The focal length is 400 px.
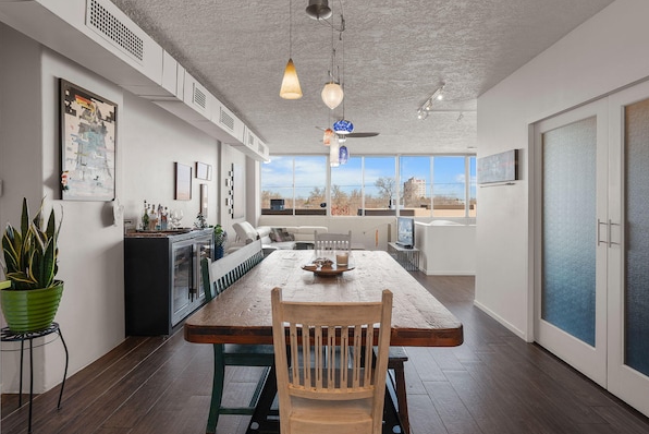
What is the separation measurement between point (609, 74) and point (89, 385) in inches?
159

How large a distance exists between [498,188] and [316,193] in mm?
6100

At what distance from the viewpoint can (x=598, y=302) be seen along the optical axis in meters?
2.78

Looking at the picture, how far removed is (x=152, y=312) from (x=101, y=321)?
51cm

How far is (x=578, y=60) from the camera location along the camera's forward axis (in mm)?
2923

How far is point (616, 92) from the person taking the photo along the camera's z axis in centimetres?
259

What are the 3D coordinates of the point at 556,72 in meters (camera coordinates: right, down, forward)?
(1.88, -1.17, 3.20)

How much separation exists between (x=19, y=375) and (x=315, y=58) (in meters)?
3.25

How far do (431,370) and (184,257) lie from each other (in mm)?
2621

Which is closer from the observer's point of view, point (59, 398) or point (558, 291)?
point (59, 398)

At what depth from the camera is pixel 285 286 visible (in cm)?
230

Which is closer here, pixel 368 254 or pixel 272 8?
pixel 272 8

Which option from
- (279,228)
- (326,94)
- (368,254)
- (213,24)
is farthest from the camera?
(279,228)

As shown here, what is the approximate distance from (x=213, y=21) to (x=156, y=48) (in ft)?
1.91

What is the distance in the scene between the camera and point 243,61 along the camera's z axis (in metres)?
3.72

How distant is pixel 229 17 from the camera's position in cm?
283

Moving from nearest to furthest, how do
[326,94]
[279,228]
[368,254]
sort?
[326,94] → [368,254] → [279,228]

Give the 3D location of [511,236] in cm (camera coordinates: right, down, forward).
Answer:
(185, 19, 396)

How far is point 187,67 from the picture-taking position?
3.88 m

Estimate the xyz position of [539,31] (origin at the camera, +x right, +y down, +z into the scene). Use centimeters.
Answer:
(162, -140, 299)

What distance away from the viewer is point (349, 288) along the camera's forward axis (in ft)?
7.40

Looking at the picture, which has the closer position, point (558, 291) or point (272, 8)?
point (272, 8)

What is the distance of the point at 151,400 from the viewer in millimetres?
2549
